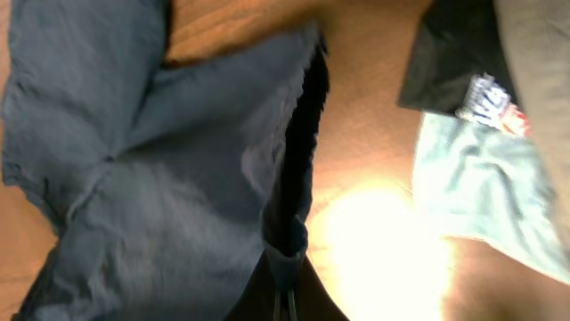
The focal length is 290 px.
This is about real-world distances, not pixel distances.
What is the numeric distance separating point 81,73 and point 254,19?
0.237 meters

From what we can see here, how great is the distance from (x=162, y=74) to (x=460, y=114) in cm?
30.1

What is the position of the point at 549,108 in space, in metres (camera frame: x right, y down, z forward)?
(0.162, -0.031, 0.174)

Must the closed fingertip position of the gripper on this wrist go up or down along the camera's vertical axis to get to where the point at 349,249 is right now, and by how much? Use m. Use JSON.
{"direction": "down", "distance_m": 0.054}

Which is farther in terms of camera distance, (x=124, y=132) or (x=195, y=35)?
(x=124, y=132)

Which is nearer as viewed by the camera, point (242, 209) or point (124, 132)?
point (242, 209)

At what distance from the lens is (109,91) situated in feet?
1.150

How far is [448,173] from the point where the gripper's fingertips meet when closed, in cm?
19.0

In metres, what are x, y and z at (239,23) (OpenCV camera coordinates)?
(-0.042, -0.133, 0.282)

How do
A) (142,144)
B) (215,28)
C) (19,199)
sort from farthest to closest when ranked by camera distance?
1. (19,199)
2. (142,144)
3. (215,28)

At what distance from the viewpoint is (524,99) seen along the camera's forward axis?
0.181 metres

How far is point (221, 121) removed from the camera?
31.4cm

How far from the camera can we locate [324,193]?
0.929 ft

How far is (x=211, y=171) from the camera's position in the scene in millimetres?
329

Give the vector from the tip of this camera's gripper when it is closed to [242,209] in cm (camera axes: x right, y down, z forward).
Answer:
(-4.4, 2.1, 22.8)

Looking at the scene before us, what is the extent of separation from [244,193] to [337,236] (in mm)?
110

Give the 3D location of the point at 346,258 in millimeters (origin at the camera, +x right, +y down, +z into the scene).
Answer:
(63, 98, 288)

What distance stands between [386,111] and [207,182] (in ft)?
0.680

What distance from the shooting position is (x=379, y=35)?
235 mm

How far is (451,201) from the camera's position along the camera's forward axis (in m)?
0.232

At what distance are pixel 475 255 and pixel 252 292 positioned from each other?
248mm

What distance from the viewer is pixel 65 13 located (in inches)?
13.25

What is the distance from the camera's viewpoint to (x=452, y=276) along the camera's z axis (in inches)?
9.84

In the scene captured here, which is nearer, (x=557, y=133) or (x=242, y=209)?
(x=557, y=133)

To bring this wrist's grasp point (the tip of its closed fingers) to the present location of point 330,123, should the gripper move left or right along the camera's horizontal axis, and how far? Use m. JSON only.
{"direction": "right", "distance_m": 0.045}

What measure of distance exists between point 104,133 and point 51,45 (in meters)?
0.123

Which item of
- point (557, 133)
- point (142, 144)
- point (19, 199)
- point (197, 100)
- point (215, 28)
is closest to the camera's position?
point (557, 133)
